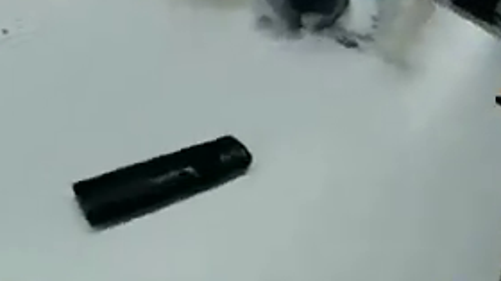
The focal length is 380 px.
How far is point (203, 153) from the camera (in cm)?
32.1
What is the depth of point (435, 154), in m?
0.424
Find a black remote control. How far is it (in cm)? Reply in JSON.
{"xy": [124, 194], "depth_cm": 26.6}
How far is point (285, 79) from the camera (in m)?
0.485
